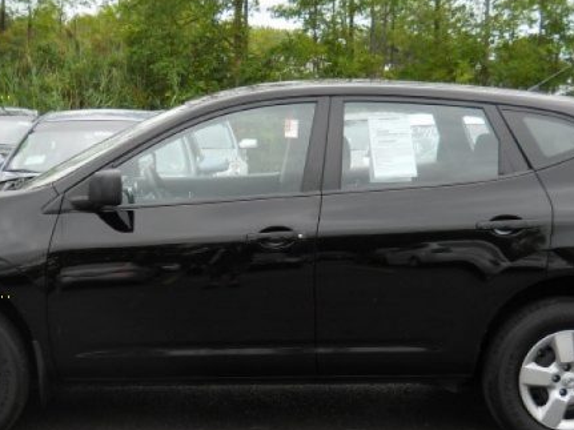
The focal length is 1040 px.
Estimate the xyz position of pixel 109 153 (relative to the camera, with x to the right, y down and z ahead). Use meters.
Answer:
(-0.84, -0.29, 4.90)

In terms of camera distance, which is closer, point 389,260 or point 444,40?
point 389,260

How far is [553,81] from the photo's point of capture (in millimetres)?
27514

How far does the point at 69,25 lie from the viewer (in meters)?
28.4

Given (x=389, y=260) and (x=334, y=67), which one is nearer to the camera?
(x=389, y=260)

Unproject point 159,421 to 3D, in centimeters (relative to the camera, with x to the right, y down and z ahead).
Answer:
(-66, 107, 536)

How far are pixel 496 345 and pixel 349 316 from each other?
71cm

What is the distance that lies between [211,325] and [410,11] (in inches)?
951

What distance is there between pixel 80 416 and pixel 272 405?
1036mm

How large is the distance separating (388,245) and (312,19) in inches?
909

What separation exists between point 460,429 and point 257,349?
1.24 m

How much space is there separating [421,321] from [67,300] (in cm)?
163

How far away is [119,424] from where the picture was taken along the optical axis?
531 cm

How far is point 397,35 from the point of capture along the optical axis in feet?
92.1

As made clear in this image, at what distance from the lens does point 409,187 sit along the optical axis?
492 cm

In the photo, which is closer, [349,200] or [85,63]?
[349,200]

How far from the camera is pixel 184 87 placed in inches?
990

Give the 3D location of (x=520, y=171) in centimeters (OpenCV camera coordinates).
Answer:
(110, -21, 495)

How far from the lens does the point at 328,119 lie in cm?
499

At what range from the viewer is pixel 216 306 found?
476 cm

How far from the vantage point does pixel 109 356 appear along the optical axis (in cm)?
479
